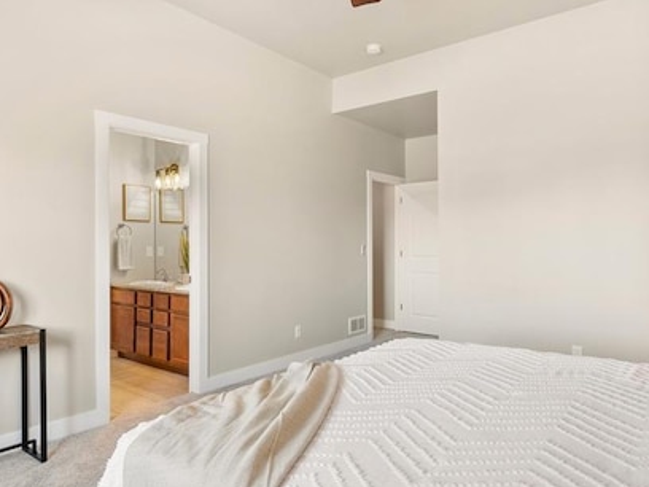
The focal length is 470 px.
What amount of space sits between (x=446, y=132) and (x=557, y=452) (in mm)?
3328

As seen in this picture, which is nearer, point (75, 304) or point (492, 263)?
point (75, 304)

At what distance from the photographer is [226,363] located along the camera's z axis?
3.89m

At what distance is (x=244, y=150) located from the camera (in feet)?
13.2

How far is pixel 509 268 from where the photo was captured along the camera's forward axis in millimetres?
3783

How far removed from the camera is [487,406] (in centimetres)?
153

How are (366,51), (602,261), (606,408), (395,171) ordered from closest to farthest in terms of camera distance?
(606,408), (602,261), (366,51), (395,171)

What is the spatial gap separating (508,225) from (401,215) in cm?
234

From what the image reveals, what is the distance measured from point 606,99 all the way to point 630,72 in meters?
0.22

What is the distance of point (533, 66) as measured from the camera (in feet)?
11.9

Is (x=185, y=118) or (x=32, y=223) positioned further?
(x=185, y=118)

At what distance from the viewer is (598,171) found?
11.1ft

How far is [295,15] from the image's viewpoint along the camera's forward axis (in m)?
3.53

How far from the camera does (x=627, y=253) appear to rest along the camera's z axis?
10.6 feet

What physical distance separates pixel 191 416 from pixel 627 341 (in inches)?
122

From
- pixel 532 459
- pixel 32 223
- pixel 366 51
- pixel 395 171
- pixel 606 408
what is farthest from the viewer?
pixel 395 171

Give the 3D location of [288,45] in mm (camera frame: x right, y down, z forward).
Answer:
(-303, -1709, 4077)

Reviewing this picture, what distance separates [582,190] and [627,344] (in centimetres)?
114

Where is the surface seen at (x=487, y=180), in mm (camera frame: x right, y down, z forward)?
(1369, -527, 3909)

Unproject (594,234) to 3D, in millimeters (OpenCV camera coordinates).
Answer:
(1976, -65, 3393)

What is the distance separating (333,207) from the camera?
16.1 ft

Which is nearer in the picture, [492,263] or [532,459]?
[532,459]

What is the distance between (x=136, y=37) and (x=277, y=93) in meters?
1.34
